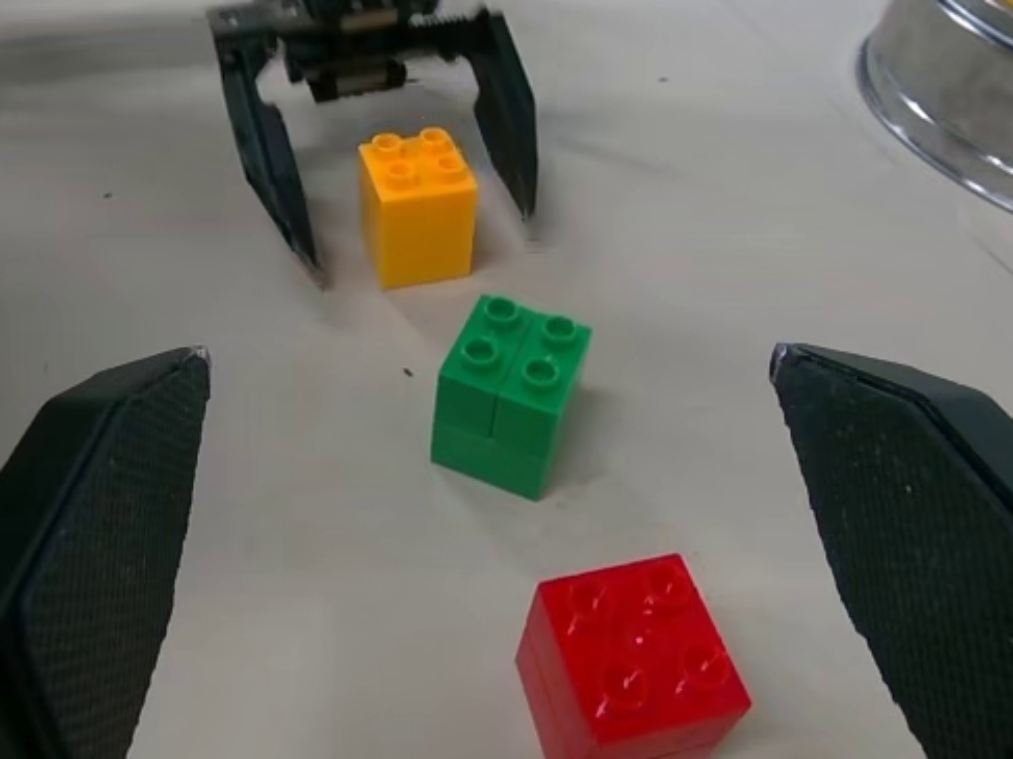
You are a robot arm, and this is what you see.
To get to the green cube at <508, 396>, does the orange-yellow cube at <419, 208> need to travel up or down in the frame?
down
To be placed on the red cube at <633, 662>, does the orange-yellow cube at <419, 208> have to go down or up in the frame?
down
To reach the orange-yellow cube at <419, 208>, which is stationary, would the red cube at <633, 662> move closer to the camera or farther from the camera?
farther
